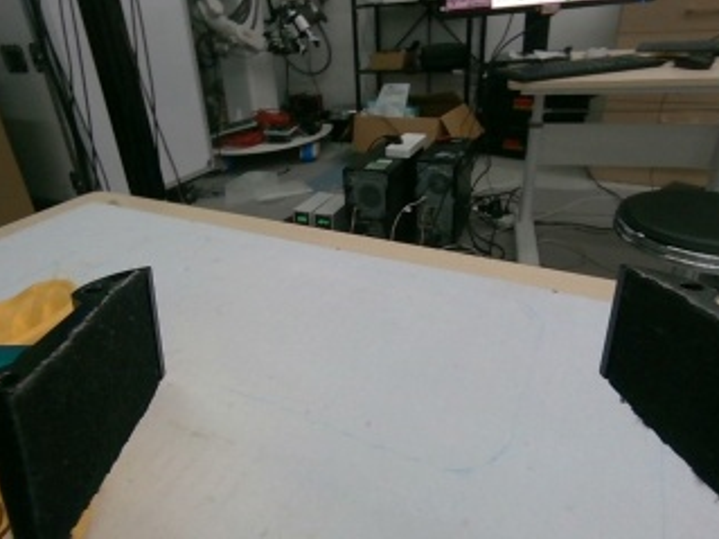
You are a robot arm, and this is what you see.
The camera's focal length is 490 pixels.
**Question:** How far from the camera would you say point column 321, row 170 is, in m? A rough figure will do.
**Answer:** about 2.9m

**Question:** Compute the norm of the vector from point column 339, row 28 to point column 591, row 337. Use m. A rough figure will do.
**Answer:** about 3.3m

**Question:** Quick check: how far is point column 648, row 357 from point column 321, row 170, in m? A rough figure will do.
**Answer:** about 2.8m

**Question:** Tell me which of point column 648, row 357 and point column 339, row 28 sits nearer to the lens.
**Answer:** point column 648, row 357

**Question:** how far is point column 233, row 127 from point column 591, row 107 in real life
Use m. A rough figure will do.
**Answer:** about 1.9m

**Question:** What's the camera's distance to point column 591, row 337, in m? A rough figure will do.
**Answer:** about 0.4m

